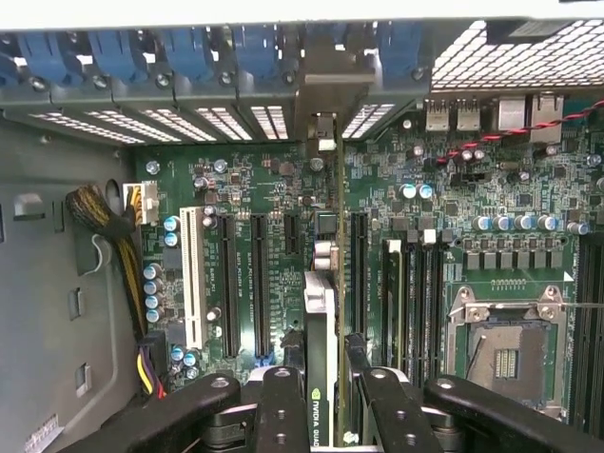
Input: How far away does the processor socket sit from the point where this was shot (centimeters)? No need to be exact. Digits only. If it isn't there, say "skip".
Output: 24
Input: Locate the gpu and estimate the distance from the camera (centimeters). If it isn't there, say "skip".
Output: (x=320, y=378), 13 cm
Input: Point to the motherboard, then give the depth in centimeters. If it isn't there, say "skip".
Output: (x=254, y=188), 23 cm
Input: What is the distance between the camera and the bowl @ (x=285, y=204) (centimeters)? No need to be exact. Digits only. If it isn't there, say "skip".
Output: skip
Input: How far away from the viewer does the open computer case @ (x=54, y=312) sit (centimeters)? No need to be exact. Digits only. If it isn't there, say "skip".
Output: 16
